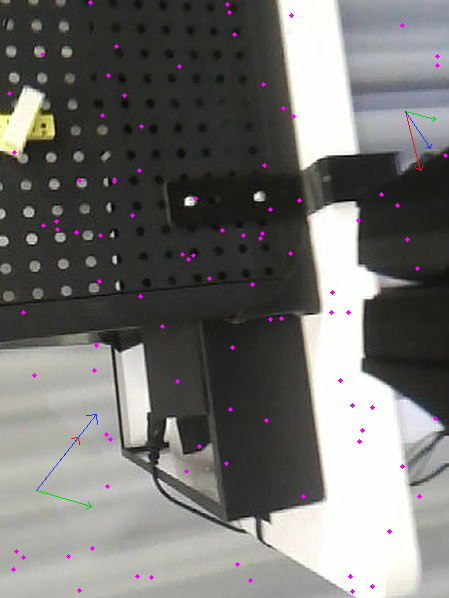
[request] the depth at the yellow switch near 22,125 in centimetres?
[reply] Approx. 39.7 centimeters
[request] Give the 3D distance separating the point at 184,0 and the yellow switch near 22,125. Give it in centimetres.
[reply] Approx. 14.0 centimeters
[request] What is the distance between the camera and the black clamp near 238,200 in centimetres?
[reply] Approx. 44.6 centimeters
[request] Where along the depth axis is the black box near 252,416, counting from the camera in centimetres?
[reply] Approx. 47.3 centimeters
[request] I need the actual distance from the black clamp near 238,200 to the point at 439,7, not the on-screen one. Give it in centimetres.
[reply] Approx. 113.7 centimeters
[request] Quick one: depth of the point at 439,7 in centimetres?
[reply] Approx. 137.9 centimeters
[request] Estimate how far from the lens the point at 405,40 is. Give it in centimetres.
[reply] Approx. 134.3 centimeters
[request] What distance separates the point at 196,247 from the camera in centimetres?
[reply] Approx. 43.8 centimeters
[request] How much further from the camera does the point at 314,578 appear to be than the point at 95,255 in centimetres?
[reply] Approx. 79.7 centimeters
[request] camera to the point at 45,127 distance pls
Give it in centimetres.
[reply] Approx. 41.1 centimeters
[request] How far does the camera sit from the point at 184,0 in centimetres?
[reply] Approx. 45.2 centimeters
